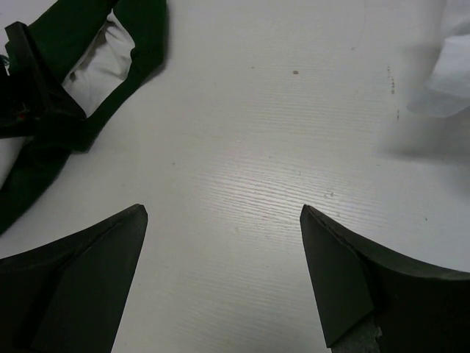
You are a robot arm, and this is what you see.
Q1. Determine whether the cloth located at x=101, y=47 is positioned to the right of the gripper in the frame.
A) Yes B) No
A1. B)

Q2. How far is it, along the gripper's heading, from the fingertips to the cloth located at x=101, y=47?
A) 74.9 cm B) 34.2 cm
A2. B)

